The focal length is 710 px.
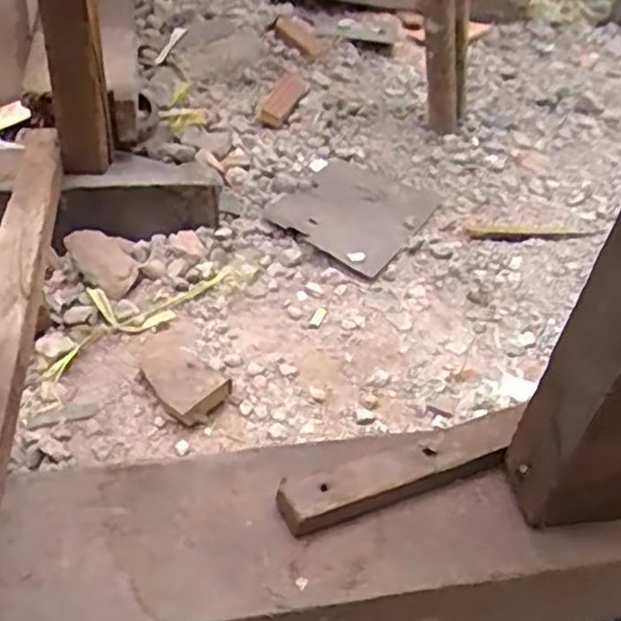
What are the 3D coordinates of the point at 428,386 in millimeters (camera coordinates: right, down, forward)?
(111, 71, 675)

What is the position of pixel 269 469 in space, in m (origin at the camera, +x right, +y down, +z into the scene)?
(-0.026, 0.102, 0.457)

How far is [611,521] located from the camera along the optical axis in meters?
0.456

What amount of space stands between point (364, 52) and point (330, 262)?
2.103 ft

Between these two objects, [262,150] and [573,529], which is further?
[262,150]

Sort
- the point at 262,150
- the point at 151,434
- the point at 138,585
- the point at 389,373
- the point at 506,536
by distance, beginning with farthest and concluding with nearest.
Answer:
the point at 262,150 → the point at 389,373 → the point at 151,434 → the point at 506,536 → the point at 138,585

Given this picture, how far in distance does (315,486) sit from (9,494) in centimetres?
18.7

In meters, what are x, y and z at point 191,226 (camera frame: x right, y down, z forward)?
(-0.135, -0.095, 0.802)

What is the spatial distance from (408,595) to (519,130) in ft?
2.792

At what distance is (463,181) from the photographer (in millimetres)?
980

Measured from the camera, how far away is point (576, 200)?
39.17 inches

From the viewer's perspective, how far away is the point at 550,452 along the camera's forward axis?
42.2 centimetres

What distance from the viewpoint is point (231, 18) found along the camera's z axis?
1.290 meters

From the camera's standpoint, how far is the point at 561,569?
428mm

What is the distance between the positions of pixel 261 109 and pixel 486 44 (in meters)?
0.622

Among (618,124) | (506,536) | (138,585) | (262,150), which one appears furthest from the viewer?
(618,124)

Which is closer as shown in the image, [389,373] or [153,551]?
[153,551]

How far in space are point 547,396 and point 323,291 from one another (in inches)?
15.16

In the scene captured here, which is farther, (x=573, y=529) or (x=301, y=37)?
(x=301, y=37)

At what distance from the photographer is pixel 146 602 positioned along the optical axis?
0.384m

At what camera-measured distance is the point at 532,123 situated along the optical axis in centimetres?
112.5

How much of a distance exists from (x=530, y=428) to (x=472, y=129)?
757 millimetres

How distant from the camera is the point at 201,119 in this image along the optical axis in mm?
970
